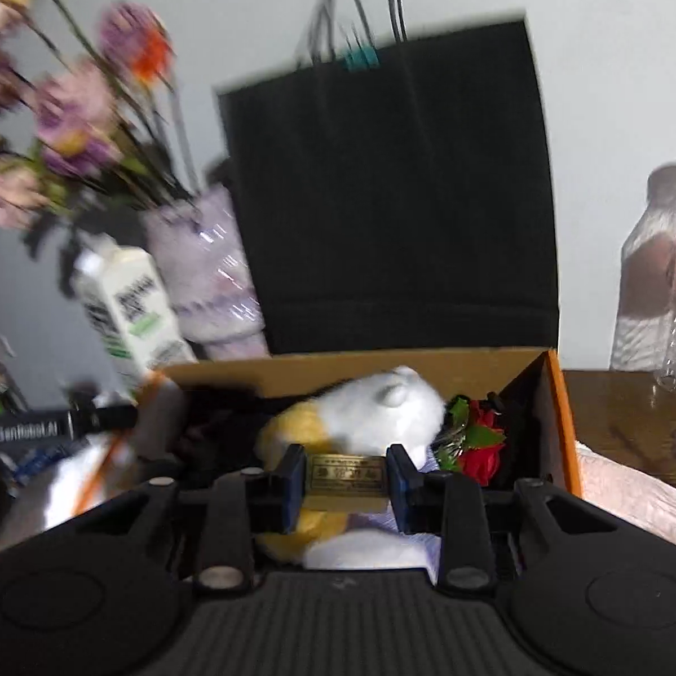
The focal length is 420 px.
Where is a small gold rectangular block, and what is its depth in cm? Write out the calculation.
Location: (344, 476)
Endpoints: (345, 511), (347, 455)
Apparent size = √((347 - 345)² + (511 - 455)²) = 56 px
True size ≈ 1.9 cm
Distance from the camera = focal length · true size / apparent size = 420 · 1.9 / 56 = 14.2 cm
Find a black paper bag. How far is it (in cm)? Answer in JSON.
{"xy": [390, 191], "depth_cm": 28.3}
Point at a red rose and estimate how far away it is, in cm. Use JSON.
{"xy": [481, 451], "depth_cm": 22.7}
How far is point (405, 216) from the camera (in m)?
0.288
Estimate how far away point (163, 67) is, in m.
0.187
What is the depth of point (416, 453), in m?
0.226
